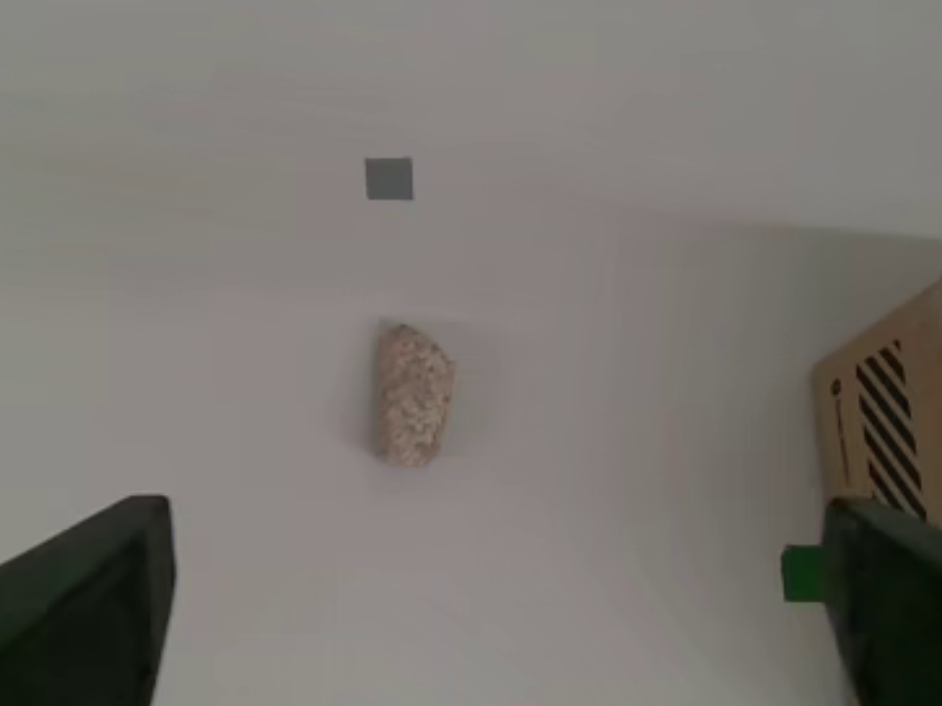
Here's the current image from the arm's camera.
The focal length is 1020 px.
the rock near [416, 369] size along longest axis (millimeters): 58
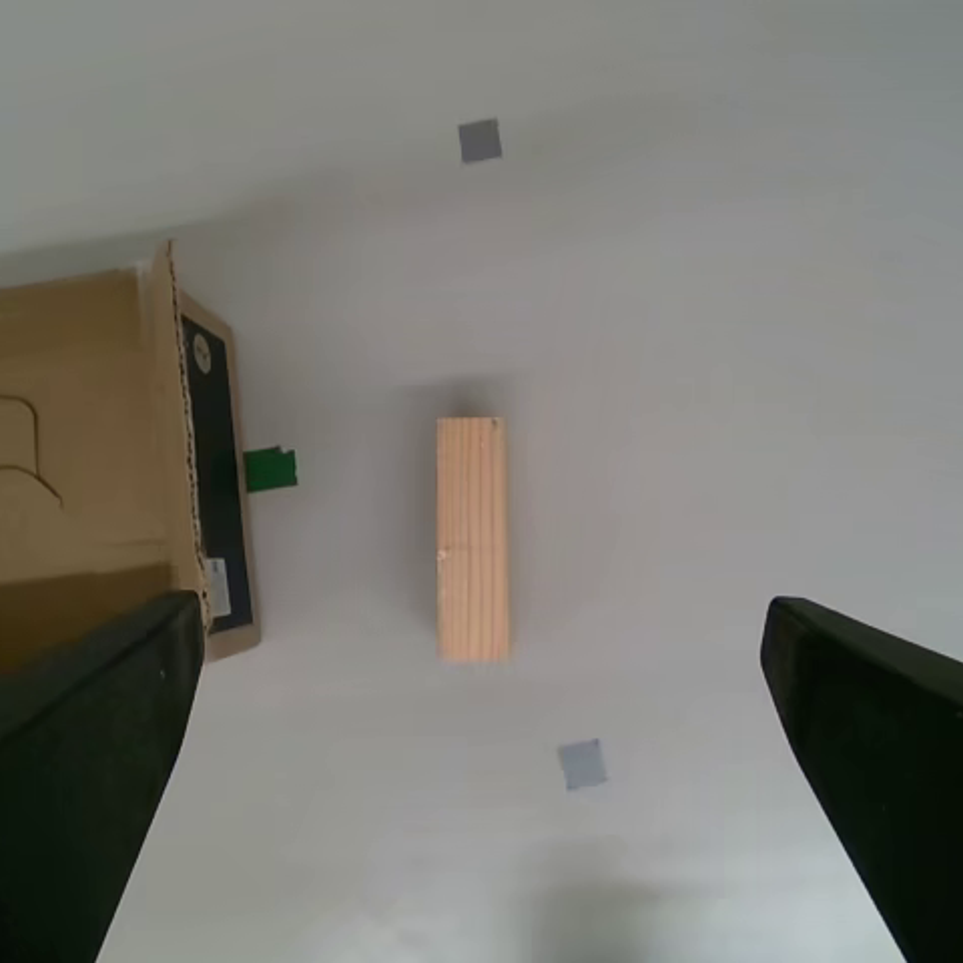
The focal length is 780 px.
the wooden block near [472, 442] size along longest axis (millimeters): 125
